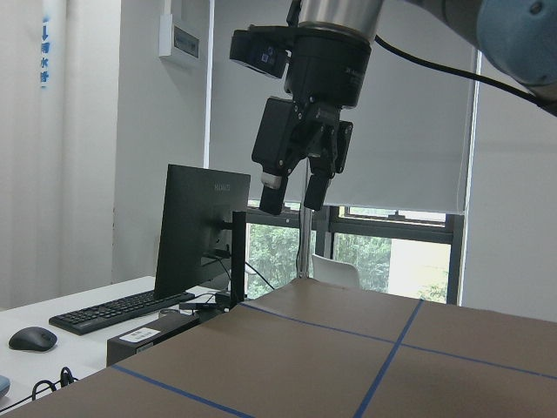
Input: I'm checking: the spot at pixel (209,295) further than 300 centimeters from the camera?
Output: no
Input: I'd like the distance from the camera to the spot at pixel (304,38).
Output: The camera sees the spot at pixel (304,38) at a depth of 36.0 centimeters.
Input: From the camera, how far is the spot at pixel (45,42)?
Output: In this image, the depth of the spot at pixel (45,42) is roughly 215.1 centimeters.
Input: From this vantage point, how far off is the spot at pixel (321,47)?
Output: The camera sees the spot at pixel (321,47) at a depth of 35.3 centimeters.
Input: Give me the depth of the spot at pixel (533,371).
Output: Measured from the camera, the spot at pixel (533,371) is 74.9 centimeters away.
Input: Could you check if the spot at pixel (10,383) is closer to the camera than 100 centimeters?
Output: yes
